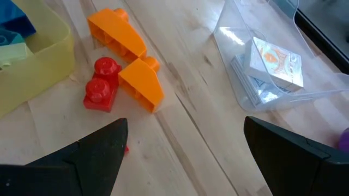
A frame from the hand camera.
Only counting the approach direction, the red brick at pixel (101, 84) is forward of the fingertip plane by 10.2 cm.
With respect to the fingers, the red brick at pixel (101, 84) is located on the left.
